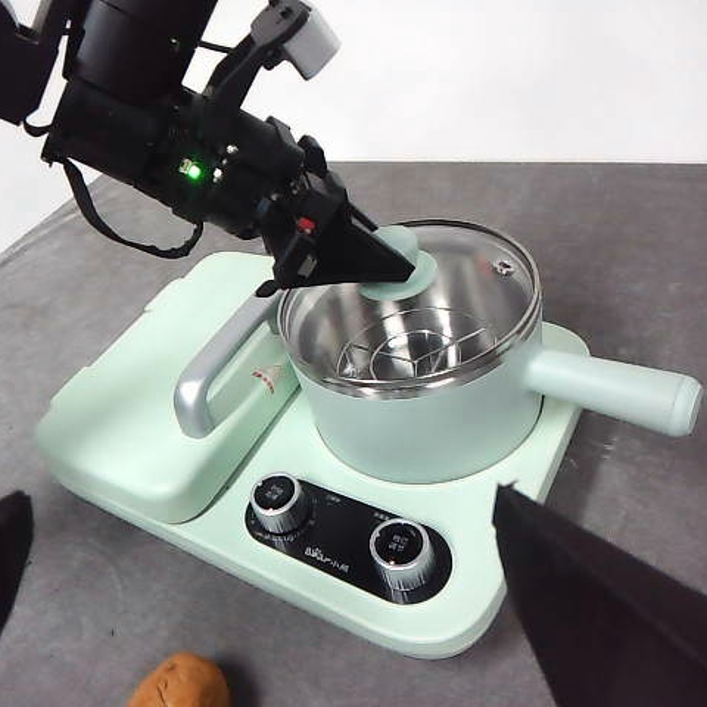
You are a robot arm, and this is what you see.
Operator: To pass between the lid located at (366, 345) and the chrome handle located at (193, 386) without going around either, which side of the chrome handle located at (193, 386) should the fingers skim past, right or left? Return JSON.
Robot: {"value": "right"}
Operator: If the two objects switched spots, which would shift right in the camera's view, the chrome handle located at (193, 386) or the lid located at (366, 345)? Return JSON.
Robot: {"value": "the chrome handle"}
